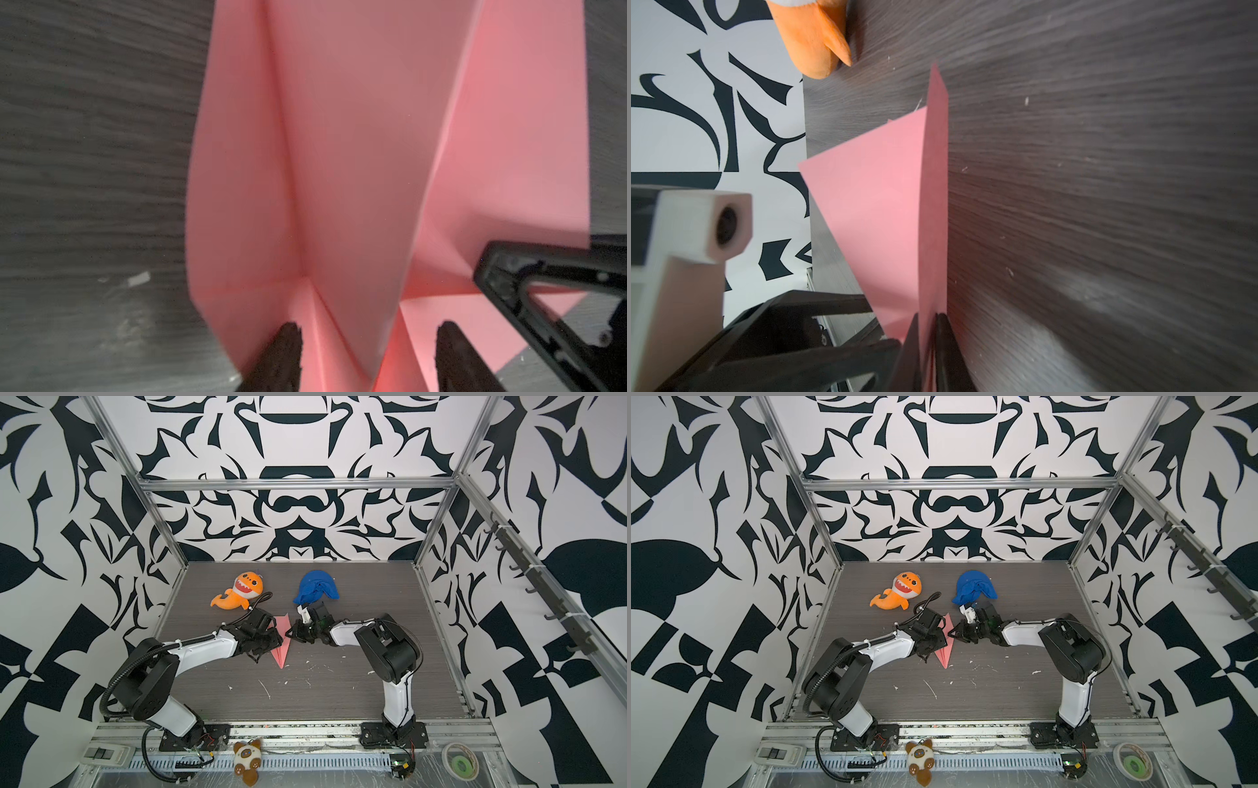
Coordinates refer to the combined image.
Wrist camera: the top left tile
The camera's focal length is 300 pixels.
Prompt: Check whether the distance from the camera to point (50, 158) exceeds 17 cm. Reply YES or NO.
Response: NO

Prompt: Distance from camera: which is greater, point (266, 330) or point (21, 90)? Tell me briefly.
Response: point (266, 330)

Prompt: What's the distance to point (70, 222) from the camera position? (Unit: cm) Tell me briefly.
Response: About 9.7 cm from the camera.

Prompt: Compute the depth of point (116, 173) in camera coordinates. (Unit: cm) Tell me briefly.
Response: Roughly 9.7 cm from the viewpoint.

